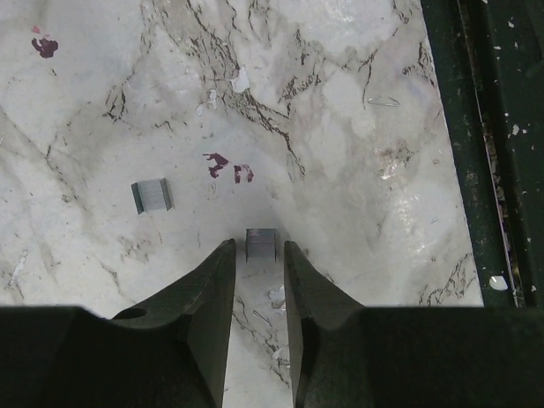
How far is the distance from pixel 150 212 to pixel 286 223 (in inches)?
2.32

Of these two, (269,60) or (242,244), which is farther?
(242,244)

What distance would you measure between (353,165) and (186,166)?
0.227 ft

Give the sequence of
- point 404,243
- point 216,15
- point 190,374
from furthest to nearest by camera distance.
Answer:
point 404,243
point 216,15
point 190,374

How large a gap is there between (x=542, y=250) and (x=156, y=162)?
17.3 centimetres

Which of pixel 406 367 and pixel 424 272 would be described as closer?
pixel 406 367

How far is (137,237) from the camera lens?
15.3 centimetres

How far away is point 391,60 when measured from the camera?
0.430 feet

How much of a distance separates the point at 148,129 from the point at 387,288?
0.409 feet

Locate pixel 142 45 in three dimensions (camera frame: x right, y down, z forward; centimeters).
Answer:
(-5.0, -6.1, 13.2)

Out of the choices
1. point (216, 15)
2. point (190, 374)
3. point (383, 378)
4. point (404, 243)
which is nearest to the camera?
point (383, 378)

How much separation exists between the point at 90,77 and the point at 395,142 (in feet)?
0.41

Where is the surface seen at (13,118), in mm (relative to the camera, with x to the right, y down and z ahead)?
(-106, -35, 141)

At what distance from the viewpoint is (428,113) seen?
0.14 m

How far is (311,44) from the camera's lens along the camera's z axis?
0.13 meters

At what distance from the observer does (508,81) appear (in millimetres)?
133

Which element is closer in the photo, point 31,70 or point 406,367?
point 406,367

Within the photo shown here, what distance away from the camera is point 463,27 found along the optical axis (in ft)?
0.42

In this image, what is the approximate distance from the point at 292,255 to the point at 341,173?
43mm

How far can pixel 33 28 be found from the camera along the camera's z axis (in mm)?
132

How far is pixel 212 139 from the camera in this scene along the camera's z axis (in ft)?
0.46

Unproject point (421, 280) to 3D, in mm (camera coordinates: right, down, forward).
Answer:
(68, 35, 155)

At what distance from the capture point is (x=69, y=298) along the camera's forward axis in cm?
16.2
